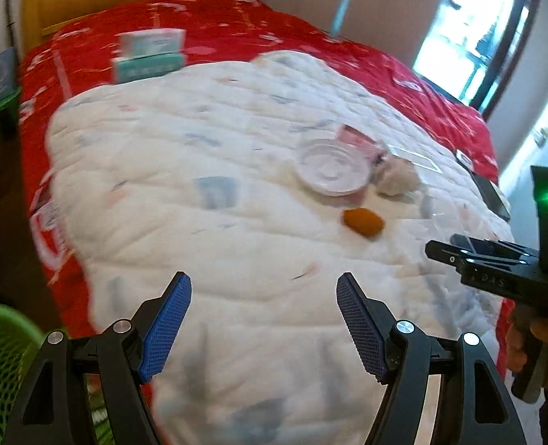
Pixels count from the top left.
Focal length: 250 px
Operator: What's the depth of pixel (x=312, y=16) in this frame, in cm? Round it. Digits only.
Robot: 155
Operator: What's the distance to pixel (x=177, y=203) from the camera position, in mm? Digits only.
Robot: 204
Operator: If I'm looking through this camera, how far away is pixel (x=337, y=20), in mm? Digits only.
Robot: 1477
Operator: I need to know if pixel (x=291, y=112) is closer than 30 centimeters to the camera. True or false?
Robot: False
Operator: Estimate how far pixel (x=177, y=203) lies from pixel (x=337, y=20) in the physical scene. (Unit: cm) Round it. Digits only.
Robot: 213
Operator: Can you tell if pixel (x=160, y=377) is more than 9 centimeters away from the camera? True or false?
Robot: True
